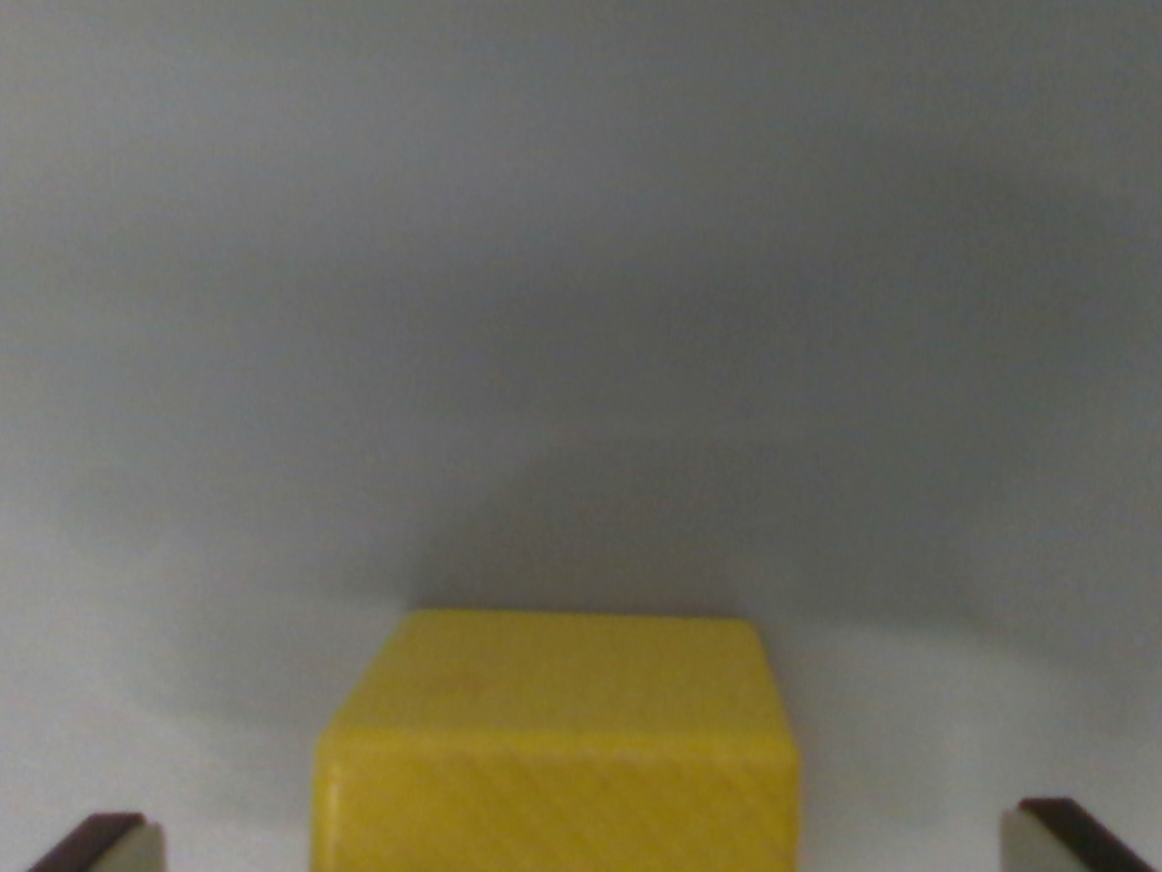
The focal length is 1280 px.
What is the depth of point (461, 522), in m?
0.154
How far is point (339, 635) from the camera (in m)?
0.156
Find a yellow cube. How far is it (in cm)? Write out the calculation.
Position in the image: (503, 740)
Edge pixels: (320, 740), (791, 740)
Apparent size = 791 - 320 = 471 px
Physical size ~ 4.2 cm
Depth = focal length * physical size / apparent size = 1280 * 4.2 / 471 = 11.4 cm
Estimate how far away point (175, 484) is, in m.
0.155
